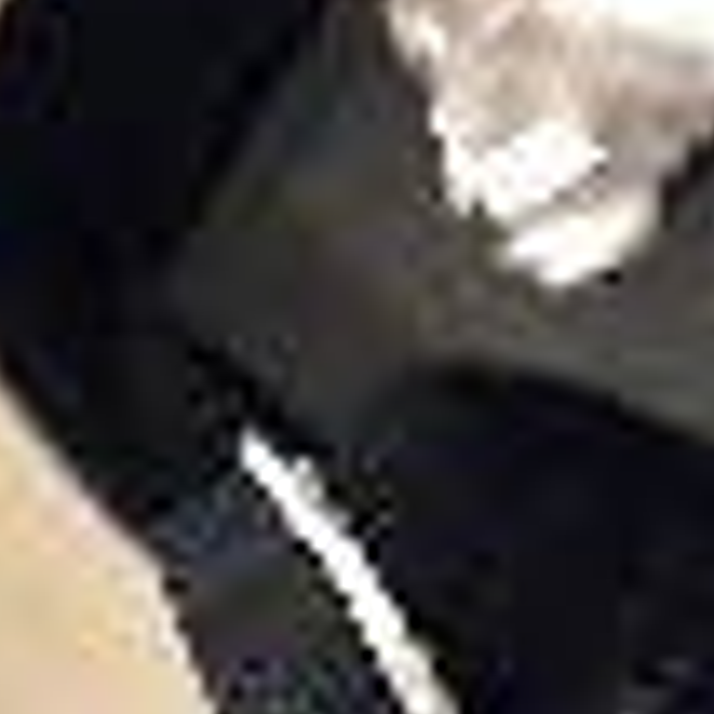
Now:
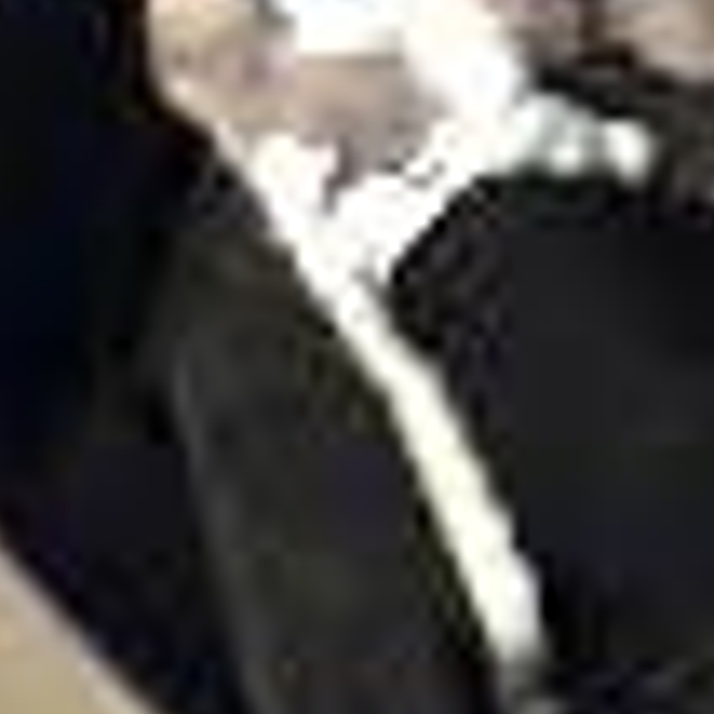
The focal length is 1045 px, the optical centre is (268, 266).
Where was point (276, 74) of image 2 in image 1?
[552, 39]
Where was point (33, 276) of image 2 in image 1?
[103, 177]
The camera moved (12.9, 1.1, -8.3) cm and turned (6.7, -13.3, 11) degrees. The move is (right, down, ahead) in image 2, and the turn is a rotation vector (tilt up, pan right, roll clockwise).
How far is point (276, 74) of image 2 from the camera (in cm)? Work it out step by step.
Match in image 1: (552, 39)
Lens distortion: too large to triangulate
Depth ≈ 33.9 cm
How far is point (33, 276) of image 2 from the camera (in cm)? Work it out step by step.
Match in image 1: (103, 177)
Lens distortion: small
Without the rotation = (103, 177) rotated by (-6.7, 13.3, -11) degrees = (344, 309)
Shift in x = 344 − 33 = 311 px
Pixels from centre = 344 − 268 = 76 px
Depth = (focal length × move right − pixels from centre × move ahead) ÷ shift = (1045 × 12.9 − 76 × (-8.3)) ÷ 311 = (13480.5 − (-630.8)) ÷ 311 = 14111.3 ÷ 311 = 45.4 cm
